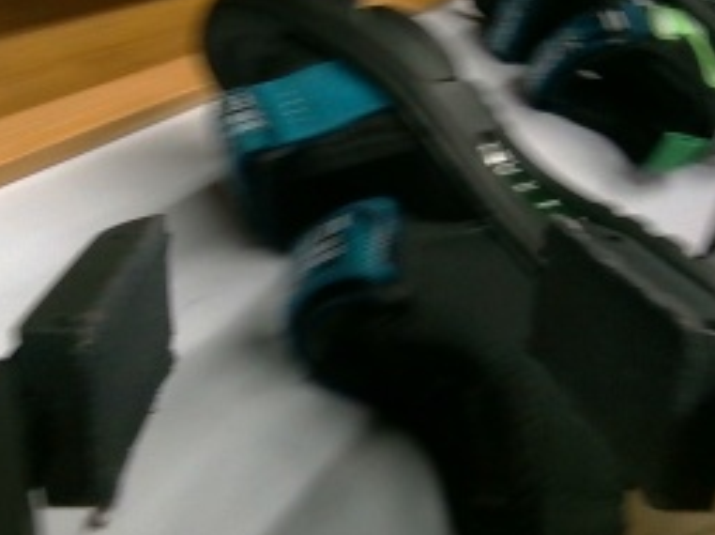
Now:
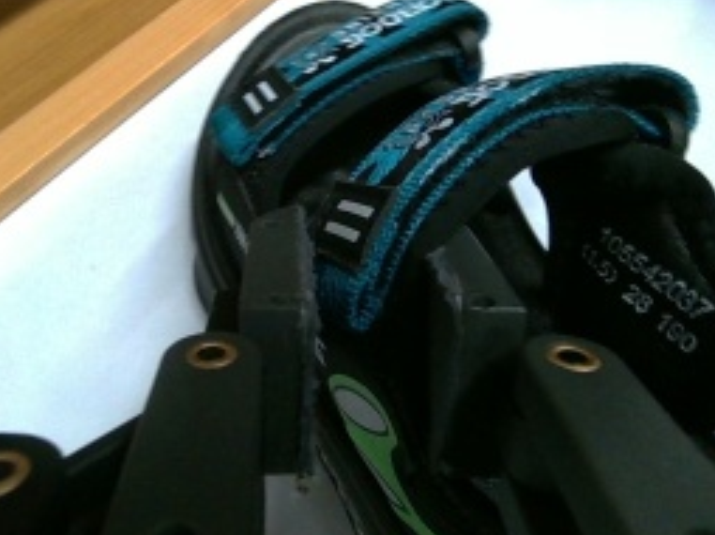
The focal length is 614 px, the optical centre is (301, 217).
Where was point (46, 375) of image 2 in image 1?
hidden
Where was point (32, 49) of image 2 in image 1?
hidden
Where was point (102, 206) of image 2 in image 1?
hidden
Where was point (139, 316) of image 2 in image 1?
hidden
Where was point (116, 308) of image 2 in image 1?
hidden
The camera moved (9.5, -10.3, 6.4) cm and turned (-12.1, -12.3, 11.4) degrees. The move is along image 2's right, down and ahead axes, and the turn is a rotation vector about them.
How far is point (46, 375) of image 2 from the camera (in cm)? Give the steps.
Same point in image 1: hidden, so can't triangulate
Depth ≈ 15.8 cm
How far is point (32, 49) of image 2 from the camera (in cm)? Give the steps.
Same point in image 1: hidden, so can't triangulate
Depth ≈ 21.8 cm
